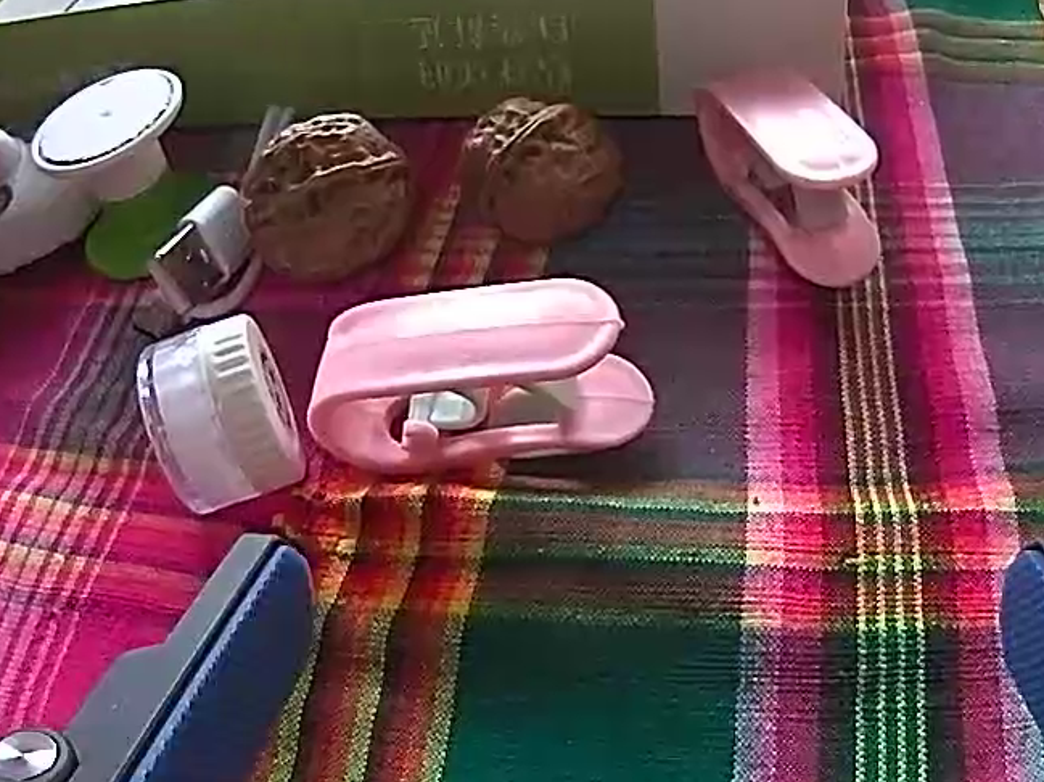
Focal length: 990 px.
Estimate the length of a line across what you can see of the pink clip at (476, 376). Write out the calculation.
Physical span ~ 2.6 cm
Edge pixels: (465, 289), (487, 461)
Apparent span = sqrt((487 - 465)**2 + (461 - 289)**2) = 173 px
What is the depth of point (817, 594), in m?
0.13
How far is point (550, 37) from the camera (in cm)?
19.4
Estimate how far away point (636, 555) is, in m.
0.13
